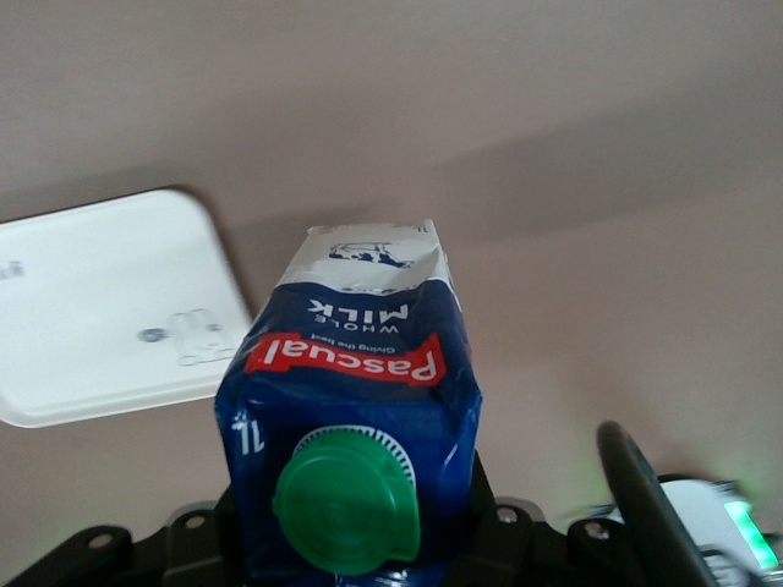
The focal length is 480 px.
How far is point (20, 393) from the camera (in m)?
0.494
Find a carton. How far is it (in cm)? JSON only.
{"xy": [348, 391], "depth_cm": 9.4}
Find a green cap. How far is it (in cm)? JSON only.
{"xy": [345, 509], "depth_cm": 9.1}
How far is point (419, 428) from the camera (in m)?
0.092
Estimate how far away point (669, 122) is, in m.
0.384
